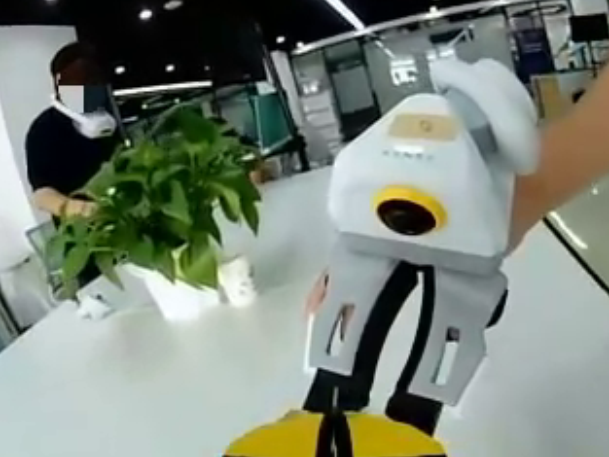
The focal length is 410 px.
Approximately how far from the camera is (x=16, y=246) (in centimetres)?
259.4

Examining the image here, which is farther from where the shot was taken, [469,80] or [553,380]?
[553,380]

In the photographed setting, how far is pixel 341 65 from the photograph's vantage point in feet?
16.682

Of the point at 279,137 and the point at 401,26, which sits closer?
the point at 279,137

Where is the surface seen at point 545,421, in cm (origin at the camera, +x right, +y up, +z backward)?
(19.4, -15.8, -26.6)

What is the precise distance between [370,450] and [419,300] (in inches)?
17.88

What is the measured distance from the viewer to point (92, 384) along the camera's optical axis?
541 millimetres

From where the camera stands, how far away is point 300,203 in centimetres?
128.0

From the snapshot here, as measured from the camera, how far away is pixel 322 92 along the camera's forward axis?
5.242 metres

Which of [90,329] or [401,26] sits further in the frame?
[401,26]

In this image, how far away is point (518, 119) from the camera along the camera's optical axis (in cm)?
14.8

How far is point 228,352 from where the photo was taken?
0.542m

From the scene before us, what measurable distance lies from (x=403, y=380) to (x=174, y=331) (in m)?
0.562

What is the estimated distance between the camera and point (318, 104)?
5.295 m

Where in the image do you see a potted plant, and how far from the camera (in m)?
(158, 209), 0.552 m

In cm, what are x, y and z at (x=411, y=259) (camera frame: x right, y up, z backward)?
(4.9, -1.4, -18.4)

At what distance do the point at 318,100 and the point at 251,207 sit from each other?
4.896m

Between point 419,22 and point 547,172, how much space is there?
552.2 centimetres
